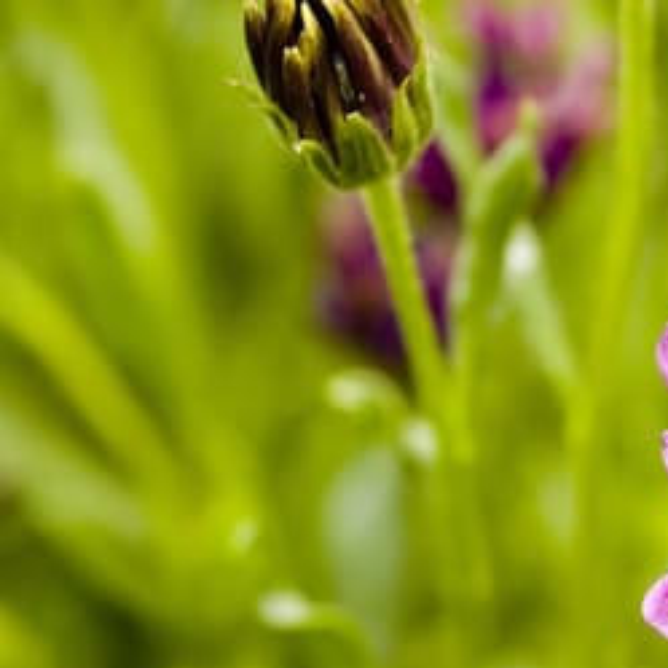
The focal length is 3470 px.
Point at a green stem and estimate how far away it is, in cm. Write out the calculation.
Location: (409, 293)
Edge pixels: (379, 181), (441, 427)
Apparent size = sqrt((441 - 379)^2 + (427 - 181)^2) = 254 px
Actual size ≈ 2.3 cm
Depth = focal length * actual size / apparent size = 3470 * 2.3 / 254 = 31.4 cm
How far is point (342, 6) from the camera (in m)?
0.285
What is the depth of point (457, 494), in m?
0.331
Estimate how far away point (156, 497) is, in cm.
39.5
